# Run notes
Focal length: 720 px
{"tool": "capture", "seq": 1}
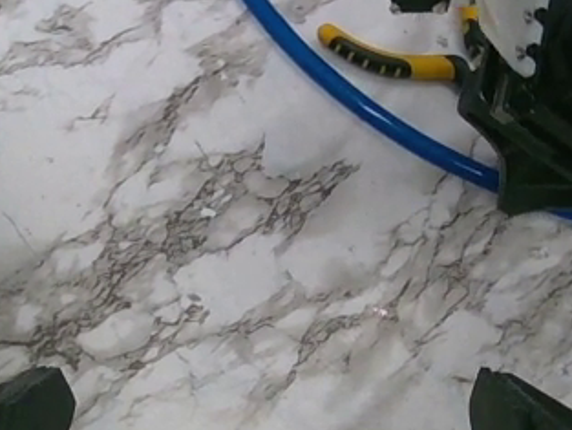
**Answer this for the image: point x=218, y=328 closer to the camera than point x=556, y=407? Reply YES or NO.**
NO

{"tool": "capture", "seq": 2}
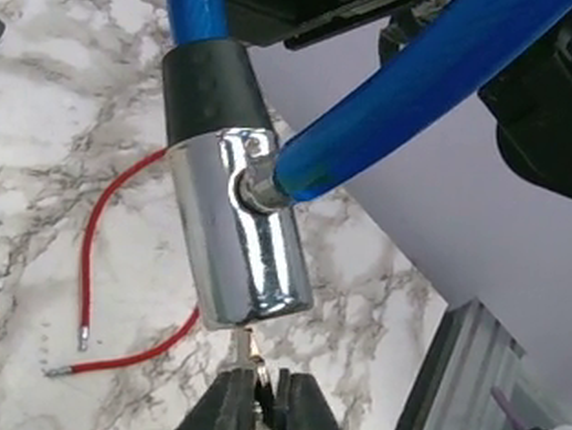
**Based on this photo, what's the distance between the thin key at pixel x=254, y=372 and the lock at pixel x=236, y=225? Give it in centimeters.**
2.9 cm

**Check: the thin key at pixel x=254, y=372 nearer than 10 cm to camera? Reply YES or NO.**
NO

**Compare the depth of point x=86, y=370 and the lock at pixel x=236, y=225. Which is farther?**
point x=86, y=370

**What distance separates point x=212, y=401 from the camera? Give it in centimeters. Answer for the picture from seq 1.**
36.9 cm

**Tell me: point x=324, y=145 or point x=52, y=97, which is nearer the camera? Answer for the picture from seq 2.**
point x=324, y=145

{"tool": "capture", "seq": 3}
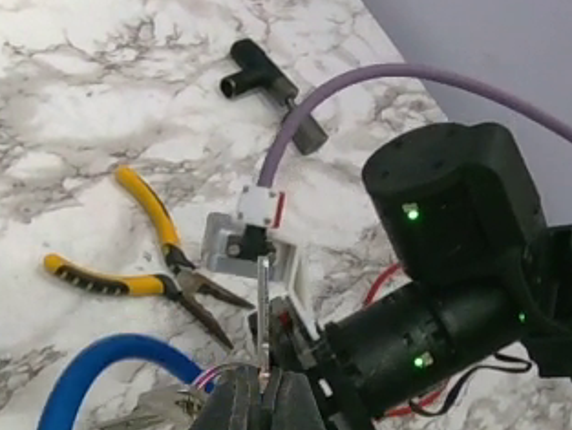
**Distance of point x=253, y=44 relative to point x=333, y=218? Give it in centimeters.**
18.6 cm

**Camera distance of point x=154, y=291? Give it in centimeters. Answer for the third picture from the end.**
38.7 cm

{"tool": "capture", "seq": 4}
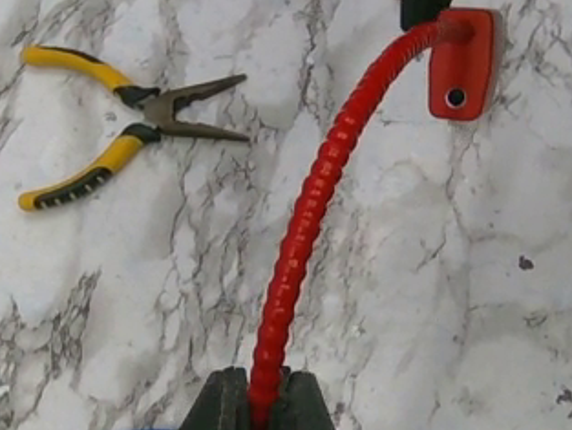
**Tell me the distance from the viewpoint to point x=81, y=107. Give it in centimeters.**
48.4 cm

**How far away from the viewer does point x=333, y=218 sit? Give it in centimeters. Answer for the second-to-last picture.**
67.2 cm

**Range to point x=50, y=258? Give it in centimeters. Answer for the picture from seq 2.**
49.3 cm

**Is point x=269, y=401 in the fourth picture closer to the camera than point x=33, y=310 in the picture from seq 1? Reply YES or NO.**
YES

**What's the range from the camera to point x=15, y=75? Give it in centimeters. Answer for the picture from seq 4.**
49.8 cm

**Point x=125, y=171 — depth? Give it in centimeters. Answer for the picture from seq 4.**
46.5 cm

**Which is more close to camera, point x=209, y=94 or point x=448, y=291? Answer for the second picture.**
point x=209, y=94

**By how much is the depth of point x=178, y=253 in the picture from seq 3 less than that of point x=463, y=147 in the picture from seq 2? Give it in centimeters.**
17.9 cm

